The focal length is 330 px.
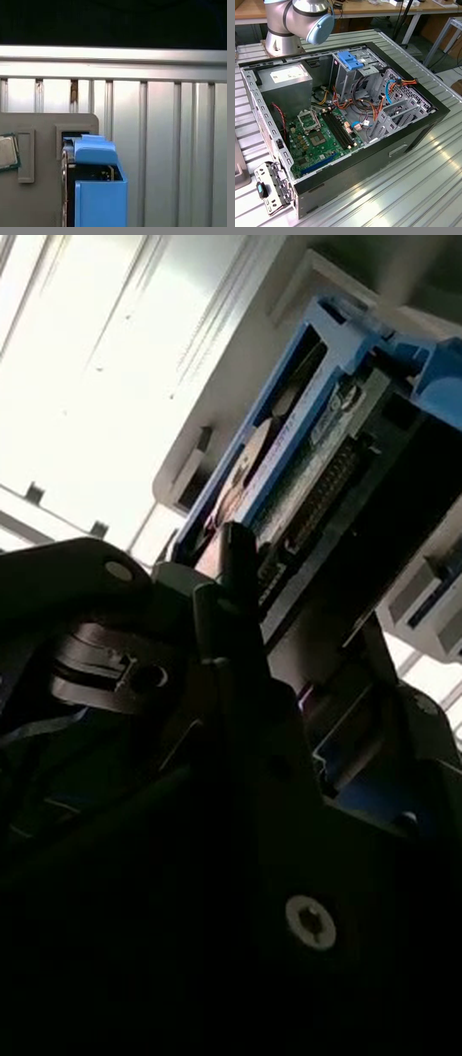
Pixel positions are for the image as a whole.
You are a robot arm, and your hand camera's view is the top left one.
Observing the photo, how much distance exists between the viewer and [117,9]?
4.032 ft

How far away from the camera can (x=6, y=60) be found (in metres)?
0.363

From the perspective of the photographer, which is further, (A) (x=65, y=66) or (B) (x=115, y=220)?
(A) (x=65, y=66)

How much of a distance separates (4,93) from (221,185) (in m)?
0.273

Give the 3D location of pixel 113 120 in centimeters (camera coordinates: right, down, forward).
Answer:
(-0.1, 0.8, 38.1)

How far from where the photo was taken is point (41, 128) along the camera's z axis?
1.173ft

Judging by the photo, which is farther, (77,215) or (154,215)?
(154,215)

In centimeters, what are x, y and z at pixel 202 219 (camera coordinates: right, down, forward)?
(10.2, 12.3, 39.5)

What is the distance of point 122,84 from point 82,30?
0.874m

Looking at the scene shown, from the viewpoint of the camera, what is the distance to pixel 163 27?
4.126 ft

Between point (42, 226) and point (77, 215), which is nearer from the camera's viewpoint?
point (77, 215)

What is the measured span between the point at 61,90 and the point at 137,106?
0.292 ft

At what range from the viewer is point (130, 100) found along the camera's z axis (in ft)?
1.262

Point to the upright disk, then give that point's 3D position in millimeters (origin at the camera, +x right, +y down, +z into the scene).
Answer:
(96, 198), at (-6, 31, 121)

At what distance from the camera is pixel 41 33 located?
1.180 meters

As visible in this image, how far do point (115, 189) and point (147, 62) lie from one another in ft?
0.925

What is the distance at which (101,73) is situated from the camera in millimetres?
379

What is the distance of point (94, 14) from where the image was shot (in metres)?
1.213
